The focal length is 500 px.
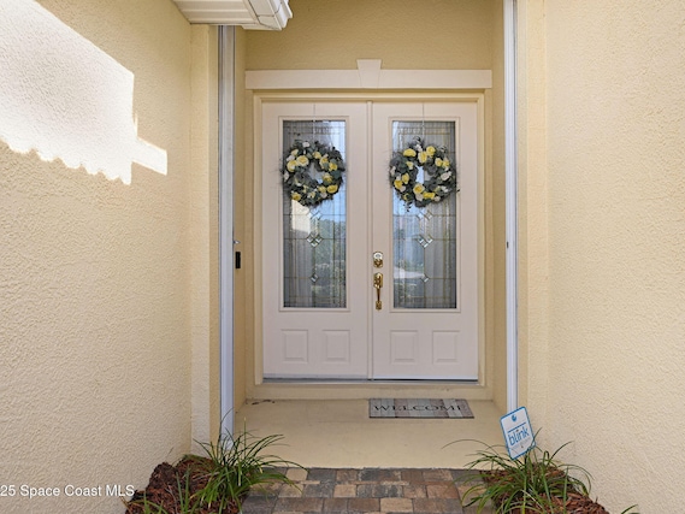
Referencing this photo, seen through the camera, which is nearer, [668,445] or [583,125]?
[668,445]

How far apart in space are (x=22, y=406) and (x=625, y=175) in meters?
1.88

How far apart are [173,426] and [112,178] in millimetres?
1136

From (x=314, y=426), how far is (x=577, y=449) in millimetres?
1520

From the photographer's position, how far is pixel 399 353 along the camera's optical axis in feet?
11.9

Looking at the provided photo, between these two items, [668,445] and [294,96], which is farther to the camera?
[294,96]

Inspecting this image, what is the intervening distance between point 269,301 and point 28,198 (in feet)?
8.00

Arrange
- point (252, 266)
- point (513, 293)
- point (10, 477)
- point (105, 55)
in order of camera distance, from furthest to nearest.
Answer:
1. point (252, 266)
2. point (513, 293)
3. point (105, 55)
4. point (10, 477)

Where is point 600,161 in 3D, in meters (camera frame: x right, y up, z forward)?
(0.93, 0.34, 1.79)

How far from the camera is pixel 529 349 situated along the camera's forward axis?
90.4 inches

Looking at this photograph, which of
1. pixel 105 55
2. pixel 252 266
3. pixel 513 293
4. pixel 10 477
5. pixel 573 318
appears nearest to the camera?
pixel 10 477

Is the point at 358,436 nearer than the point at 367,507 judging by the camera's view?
No

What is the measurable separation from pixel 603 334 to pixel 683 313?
1.46ft

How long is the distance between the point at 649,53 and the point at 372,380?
106 inches

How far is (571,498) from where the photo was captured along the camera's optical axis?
186 cm

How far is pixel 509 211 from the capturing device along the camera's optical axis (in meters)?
2.45

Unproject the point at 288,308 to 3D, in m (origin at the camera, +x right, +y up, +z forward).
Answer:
(-0.40, -0.38, 3.69)

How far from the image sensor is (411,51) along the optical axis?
11.5 feet

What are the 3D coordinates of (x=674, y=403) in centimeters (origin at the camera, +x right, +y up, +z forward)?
(93, -41, 137)

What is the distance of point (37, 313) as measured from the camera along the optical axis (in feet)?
4.39

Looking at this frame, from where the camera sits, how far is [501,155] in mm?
3155

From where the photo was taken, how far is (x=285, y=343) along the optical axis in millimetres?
3679

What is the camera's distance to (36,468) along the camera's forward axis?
134 cm
